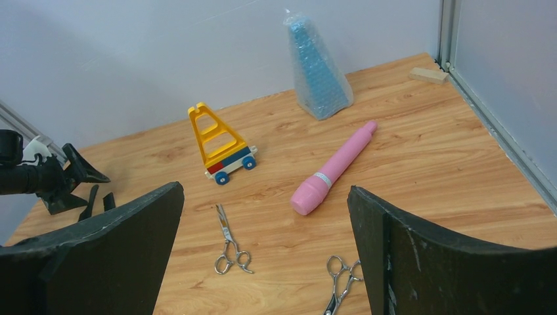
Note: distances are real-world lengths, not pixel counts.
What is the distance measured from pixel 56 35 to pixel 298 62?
1.948 feet

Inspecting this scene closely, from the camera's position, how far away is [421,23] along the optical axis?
634 mm

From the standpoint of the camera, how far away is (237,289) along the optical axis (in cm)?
42.4

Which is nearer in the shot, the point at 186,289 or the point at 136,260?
the point at 136,260

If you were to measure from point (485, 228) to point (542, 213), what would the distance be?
6.9 centimetres

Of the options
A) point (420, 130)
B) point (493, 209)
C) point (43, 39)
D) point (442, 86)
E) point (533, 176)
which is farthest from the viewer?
point (43, 39)

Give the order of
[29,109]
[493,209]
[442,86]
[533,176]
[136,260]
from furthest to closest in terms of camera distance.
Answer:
[29,109] > [442,86] > [533,176] > [493,209] > [136,260]

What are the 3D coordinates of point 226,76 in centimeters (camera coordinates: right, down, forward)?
(-12.8, -20.9, 73.9)

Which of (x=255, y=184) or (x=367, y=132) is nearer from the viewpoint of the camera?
(x=367, y=132)

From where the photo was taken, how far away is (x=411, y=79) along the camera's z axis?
62.4 cm

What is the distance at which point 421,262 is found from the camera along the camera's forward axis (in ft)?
0.247

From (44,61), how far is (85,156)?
298 mm

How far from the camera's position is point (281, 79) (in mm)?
742

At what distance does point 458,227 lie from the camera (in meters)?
0.380

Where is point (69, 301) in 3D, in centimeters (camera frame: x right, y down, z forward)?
(-5.1, 3.6, 6.9)

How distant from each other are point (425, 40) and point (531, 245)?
0.500 m

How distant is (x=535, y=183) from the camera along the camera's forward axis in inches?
15.67

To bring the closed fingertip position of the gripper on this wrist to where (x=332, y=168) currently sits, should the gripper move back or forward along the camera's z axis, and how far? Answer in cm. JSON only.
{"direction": "forward", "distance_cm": 33.1}

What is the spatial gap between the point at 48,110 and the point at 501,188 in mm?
1102

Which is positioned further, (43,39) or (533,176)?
(43,39)

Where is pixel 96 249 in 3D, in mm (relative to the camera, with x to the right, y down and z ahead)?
(-50, 26, 79)

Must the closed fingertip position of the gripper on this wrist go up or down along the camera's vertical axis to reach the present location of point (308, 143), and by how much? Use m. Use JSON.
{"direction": "up", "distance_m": 0.045}

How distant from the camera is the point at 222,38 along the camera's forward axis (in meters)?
0.669

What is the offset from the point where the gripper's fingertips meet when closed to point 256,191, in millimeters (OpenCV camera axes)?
(-31, 51, 397)

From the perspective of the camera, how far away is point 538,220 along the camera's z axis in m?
0.356

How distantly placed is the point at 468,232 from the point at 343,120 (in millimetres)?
315

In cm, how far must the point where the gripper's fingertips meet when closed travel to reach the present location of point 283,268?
31.3
